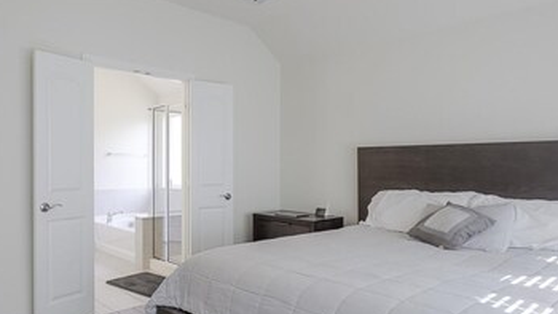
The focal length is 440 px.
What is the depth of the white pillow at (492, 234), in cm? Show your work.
Edge pixels: (463, 245), (509, 245)
Actual span ≈ 28.2 cm
Apparent span = 509 - 463 = 46 px
Depth = focal length × actual span / apparent span = 440 × 28.2 / 46 = 269.7 cm
